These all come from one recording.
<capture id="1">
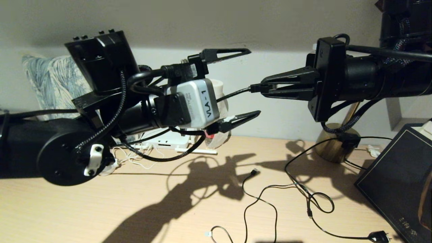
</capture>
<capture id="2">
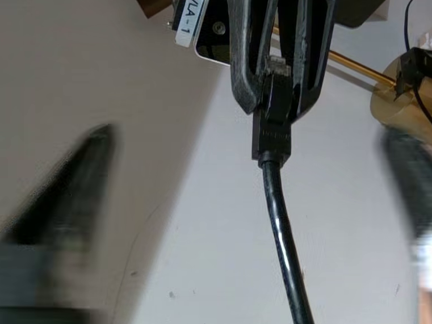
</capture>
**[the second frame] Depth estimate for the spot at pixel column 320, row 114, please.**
60.0 cm

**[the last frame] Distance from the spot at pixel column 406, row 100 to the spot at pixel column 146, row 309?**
47.5 cm

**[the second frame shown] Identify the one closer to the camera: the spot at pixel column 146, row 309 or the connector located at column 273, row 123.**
the connector located at column 273, row 123

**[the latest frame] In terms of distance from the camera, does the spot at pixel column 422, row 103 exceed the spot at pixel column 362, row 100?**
no

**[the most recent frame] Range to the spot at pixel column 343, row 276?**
50.4 cm

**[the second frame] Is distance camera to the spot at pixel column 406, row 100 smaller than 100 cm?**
yes

